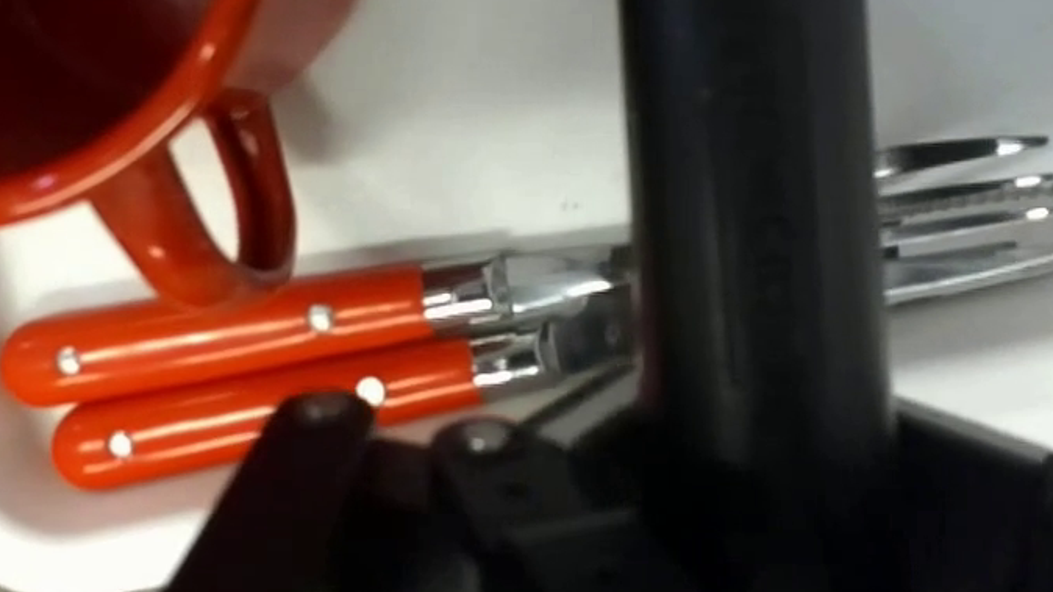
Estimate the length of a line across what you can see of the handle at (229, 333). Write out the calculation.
Real size ≈ 8.4 cm
Edge pixels: (0, 369), (422, 304)
Size in pixels = √((422 − 0)² + (369 − 304)²) = 427 px
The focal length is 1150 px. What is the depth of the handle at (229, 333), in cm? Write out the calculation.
Depth = focal length × real size / size in pixels = 1150 × 8.4 / 427 = 22.6 cm
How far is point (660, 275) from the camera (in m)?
0.132
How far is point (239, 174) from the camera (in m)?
0.200
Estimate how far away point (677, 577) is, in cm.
9.6
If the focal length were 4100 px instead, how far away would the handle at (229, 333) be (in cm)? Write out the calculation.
Depth = focal length × real size / size in pixels = 4100 × 8.4 / 427 = 80.7 cm
